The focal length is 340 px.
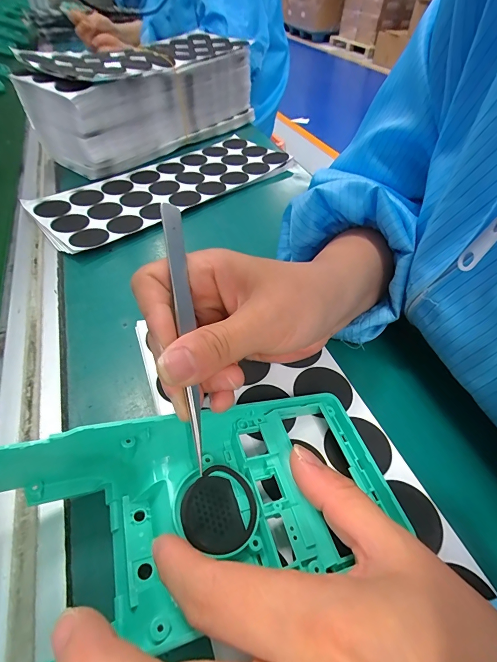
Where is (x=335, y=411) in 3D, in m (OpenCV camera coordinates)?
(0.049, 0.045, 0.191)

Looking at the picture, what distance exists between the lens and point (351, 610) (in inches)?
3.55

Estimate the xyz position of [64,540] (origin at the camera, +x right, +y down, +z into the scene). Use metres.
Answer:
(-0.087, 0.099, 0.161)

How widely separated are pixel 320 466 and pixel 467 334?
0.330ft

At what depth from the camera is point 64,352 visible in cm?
23.5

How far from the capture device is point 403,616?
0.09 m

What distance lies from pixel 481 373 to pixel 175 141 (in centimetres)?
46.6

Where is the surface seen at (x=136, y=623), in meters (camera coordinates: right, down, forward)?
(-0.043, 0.112, 0.131)

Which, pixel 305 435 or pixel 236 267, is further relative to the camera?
pixel 305 435

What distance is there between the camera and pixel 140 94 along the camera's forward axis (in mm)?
399

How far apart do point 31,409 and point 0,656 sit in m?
0.11

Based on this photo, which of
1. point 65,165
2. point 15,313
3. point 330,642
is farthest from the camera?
point 65,165

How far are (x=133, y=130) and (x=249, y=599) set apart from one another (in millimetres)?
476

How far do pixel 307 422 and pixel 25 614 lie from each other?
0.498 ft

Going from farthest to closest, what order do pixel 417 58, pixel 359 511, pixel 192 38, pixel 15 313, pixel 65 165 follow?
pixel 192 38, pixel 65 165, pixel 15 313, pixel 417 58, pixel 359 511

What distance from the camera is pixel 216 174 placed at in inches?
16.49

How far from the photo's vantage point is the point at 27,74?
1.199 feet

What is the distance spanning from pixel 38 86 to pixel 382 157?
0.36 metres

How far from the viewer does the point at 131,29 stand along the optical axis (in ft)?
3.10

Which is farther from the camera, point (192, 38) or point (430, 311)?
point (192, 38)

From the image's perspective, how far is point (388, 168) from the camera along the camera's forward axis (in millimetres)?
259

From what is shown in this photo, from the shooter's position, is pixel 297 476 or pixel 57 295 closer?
pixel 297 476

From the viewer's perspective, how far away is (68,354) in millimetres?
232
